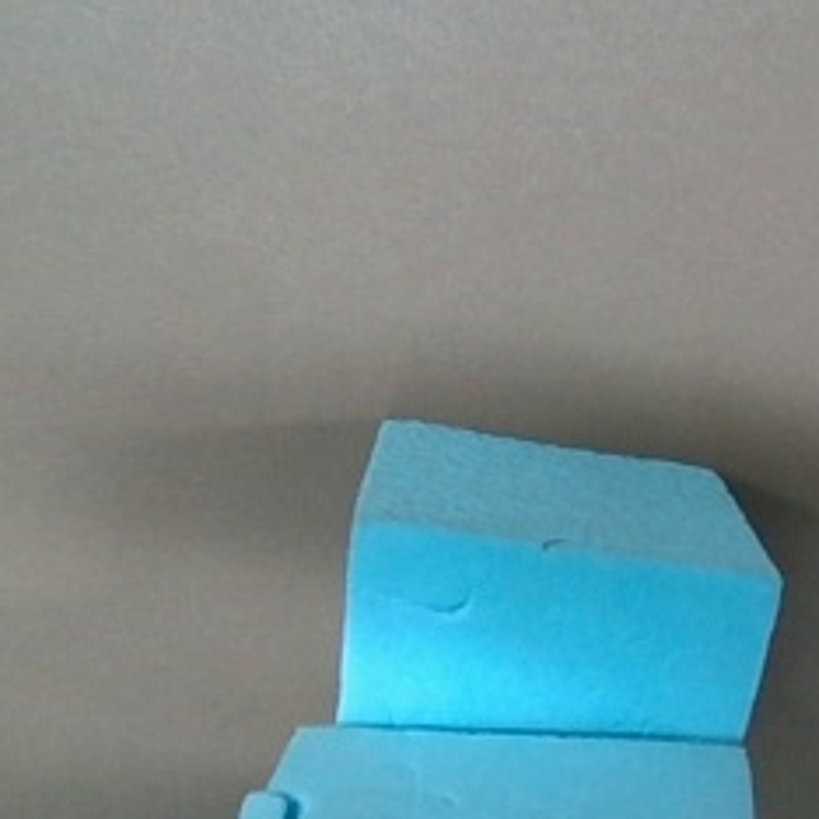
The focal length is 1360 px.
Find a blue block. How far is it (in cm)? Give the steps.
Position in the image: (537, 589)
Edge pixels: (352, 570), (778, 599)
Span in the image = √((778 − 352)² + (599 − 570)²) = 427 px
True span ≈ 5.6 cm
Distance = focal length × true span / span in the image = 1360 × 5.6 / 427 = 17.8 cm
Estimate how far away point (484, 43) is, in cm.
21.8
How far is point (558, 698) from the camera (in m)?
0.18
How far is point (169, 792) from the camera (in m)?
0.25
